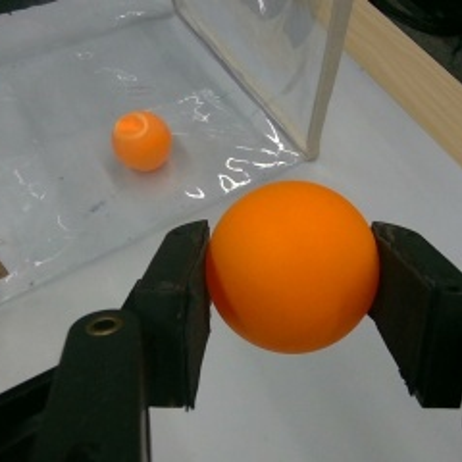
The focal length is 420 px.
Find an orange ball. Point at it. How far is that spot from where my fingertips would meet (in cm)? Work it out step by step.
Where the fingertips would meet: pixel (288, 254), depth ≈ 11.2 cm
Orange ball: pixel (141, 133), depth ≈ 27.0 cm
Forward = object depth - fingertip depth = 27.0 - 11.2 = 15.8 cm
Right of the fingertips ≈ -8.2 cm
Down from the fingertips ≈ -6.9 cm
Total distance = √(forward² + right² + down²) = √(15.8² + (-8.2)² + (-6.9)²) = 19.1 cm
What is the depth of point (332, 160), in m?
0.320
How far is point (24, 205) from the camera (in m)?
0.280
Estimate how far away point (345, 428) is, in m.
0.231
